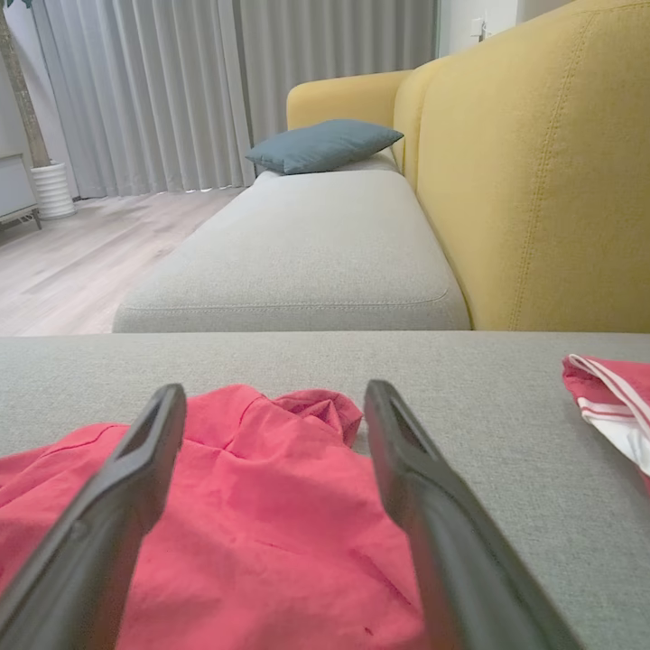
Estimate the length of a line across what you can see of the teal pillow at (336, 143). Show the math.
True size ≈ 53.1 cm
Endpoints: (256, 164), (391, 129)
Apparent size = sqrt((391 - 256)^2 + (164 - 129)^2) = 139 px
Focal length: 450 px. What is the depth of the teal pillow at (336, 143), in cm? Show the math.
Depth = focal length * true size / apparent size = 450 * 53.1 / 139 = 171.9 cm
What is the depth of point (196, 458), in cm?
24.5
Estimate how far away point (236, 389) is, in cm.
27.4
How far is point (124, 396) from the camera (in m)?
0.39
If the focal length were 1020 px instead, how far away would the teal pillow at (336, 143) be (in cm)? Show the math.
Depth = focal length * true size / apparent size = 1020 * 53.1 / 139 = 389.7 cm
